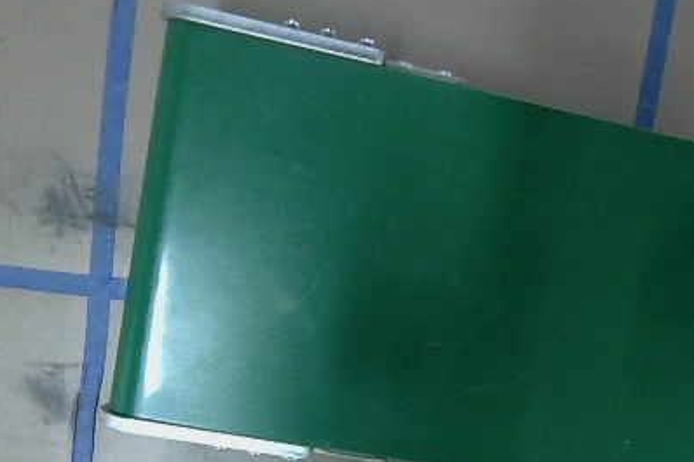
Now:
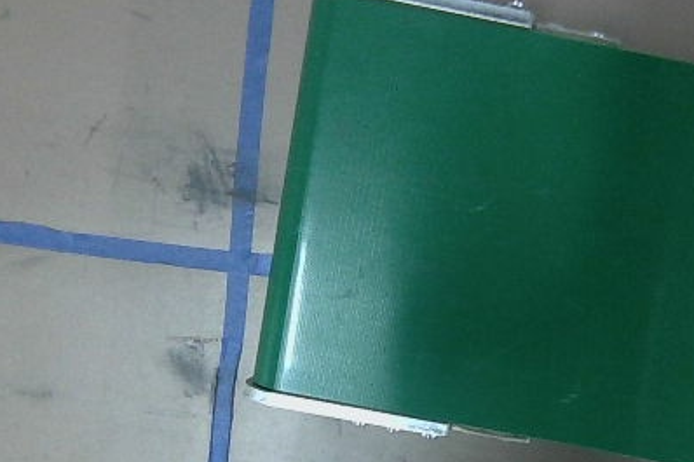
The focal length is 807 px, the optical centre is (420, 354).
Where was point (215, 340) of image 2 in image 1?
[75, 366]
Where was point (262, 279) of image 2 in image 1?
[121, 304]
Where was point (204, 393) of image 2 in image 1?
[64, 420]
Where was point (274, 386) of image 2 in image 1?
[132, 412]
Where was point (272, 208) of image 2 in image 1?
[131, 232]
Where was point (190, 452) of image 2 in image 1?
out of view
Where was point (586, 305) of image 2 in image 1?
[441, 330]
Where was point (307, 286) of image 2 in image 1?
[165, 311]
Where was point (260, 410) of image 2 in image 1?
[121, 437]
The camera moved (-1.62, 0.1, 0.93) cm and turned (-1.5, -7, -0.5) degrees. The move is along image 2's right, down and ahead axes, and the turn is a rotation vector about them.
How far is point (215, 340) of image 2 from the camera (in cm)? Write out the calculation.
Match in image 1: (75, 366)
Lens distortion: small
With the camera's turn undone = (75, 366) rotated by (1.5, 7, 0.5) degrees = (186, 342)
Parallax in x = 186 - 215 = -29 px
Pixels from centre = 186 - 420 = -234 px
Depth = (focal length * move right - pixels from centre * move ahead) / parallax = (807 * (-1.62) - (-234) * 0.93) / (-29) = (-1307.34 - (-217.62)) / (-29) = -1089.72 / (-29) = 37.6 cm
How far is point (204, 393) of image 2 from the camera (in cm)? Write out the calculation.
Match in image 1: (64, 420)
Lens distortion: small
With the camera's turn undone = (64, 420) rotated by (1.5, 7, 0.5) degrees = (176, 394)
Parallax in x = 176 - 204 = -28 px
Pixels from centre = 176 - 420 = -244 px
Depth = (focal length * move right - pixels from centre * move ahead) / parallax = (807 * (-1.62) - (-244) * 0.93) / (-28) = (-1307.34 - (-226.92)) / (-28) = -1080.42 / (-28) = 38.6 cm
